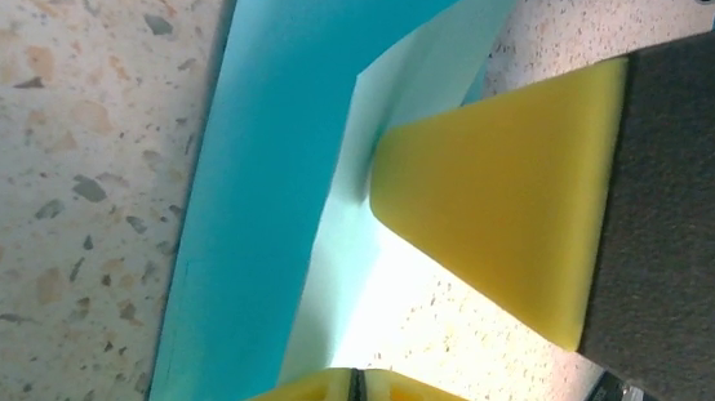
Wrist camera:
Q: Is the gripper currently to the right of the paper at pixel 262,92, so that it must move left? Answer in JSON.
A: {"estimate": true}
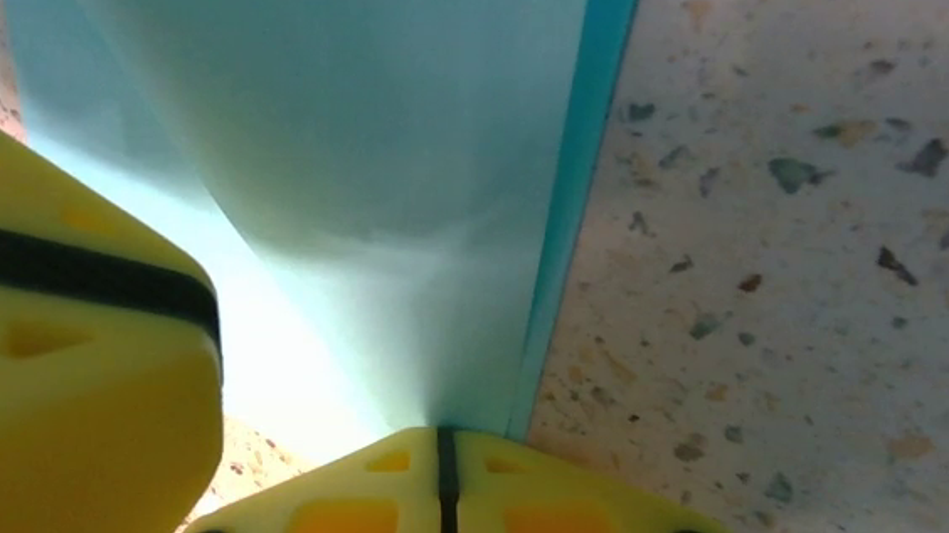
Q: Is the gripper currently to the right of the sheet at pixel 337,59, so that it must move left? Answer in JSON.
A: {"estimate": true}
